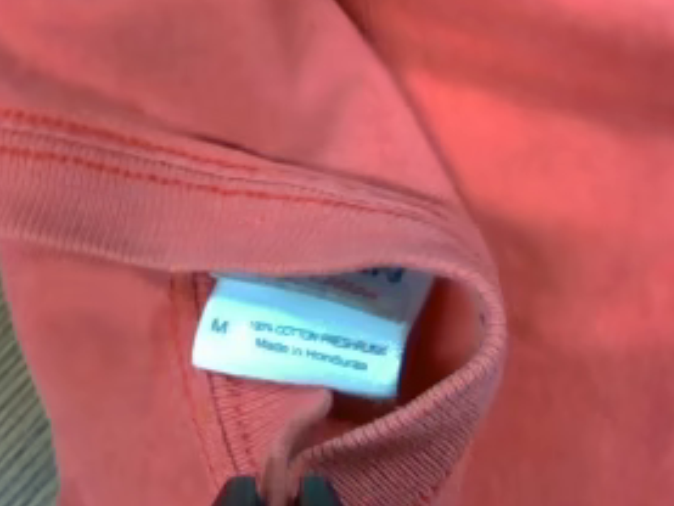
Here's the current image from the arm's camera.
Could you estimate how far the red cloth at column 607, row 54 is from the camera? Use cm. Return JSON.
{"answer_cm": 14}
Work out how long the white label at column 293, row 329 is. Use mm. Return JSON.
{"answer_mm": 32}
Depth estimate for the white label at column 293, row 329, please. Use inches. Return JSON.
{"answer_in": 5}
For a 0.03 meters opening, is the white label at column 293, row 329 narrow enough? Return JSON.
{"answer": true}
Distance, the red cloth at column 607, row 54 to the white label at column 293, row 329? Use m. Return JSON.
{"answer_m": 0.07}
